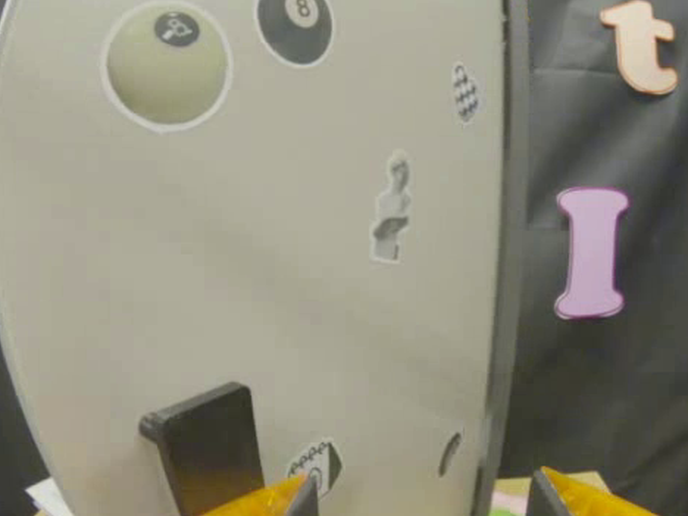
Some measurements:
How far do you reckon the surface at <538, 13> is from the surface at <612, 397>? Round it. Reply in plain English.
Answer: About 1.03 m apart.
If I'm looking through this camera, how far away is the surface at <582, 391>? Round it. Reply in plain English.
Answer: Roughly 0.98 m.
What distance separates the surface at <612, 397> from the camera? Round it. Reply in plain English.
Answer: About 0.97 m.
What's the depth of the surface at <603, 86> in this frame? Round it. Reply in plain English.
Answer: About 0.86 m from the camera.
Let me know the depth of the surface at <538, 13>. Round it. Reply in plain English.
Answer: Roughly 0.86 m.
distance from camera to the surface at <619, 105>? Round it. Reply in plain English.
Answer: The depth is 0.87 m.
